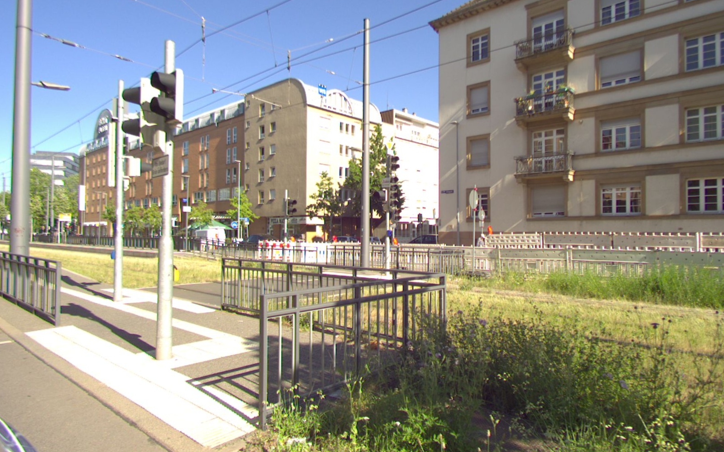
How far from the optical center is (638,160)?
2127 centimetres

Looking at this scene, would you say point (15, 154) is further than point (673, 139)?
No

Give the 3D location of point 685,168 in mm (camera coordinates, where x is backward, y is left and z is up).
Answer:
(-19955, -14611, 2505)

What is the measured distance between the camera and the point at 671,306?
29.0 feet

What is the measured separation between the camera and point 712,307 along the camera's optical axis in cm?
896

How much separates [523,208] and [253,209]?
40.7m

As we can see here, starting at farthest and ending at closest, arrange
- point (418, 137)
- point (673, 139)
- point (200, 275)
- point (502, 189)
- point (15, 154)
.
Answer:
point (418, 137) > point (502, 189) > point (673, 139) > point (200, 275) > point (15, 154)

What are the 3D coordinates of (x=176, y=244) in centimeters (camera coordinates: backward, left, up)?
(-2927, 1184, -111)

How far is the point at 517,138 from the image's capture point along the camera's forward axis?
2557 cm

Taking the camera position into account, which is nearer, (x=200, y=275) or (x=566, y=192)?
(x=200, y=275)

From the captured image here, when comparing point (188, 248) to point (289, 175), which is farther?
point (289, 175)

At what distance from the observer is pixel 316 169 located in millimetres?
52563

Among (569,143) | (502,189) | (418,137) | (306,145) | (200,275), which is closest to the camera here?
(200,275)

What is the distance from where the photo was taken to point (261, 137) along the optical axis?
58293mm

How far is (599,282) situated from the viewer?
34.7ft

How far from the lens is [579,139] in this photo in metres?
23.2

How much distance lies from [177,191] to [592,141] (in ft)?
221

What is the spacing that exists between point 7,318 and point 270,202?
4909 centimetres

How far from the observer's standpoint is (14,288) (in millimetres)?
8882

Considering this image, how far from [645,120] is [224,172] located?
55266mm

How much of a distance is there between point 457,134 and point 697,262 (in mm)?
18867

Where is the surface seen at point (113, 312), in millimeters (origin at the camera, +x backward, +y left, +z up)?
(-9649, 5185, -1764)

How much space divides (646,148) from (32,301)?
23.7 m
